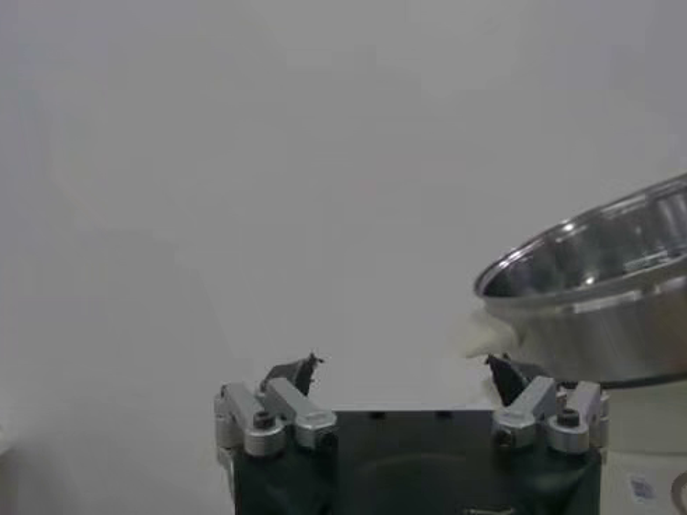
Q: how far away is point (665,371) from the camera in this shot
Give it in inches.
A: Point (665,371) sits about 10.4 in away.
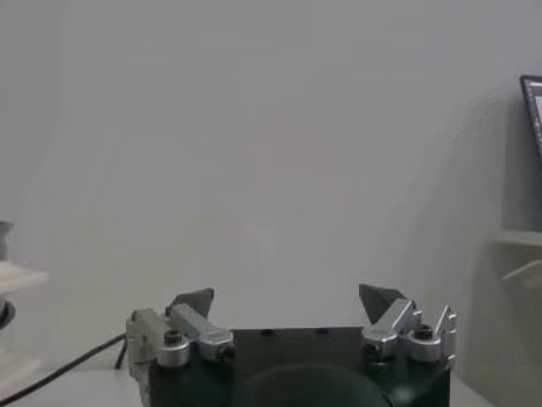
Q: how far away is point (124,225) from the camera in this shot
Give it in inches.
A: Point (124,225) sits about 22.2 in away.
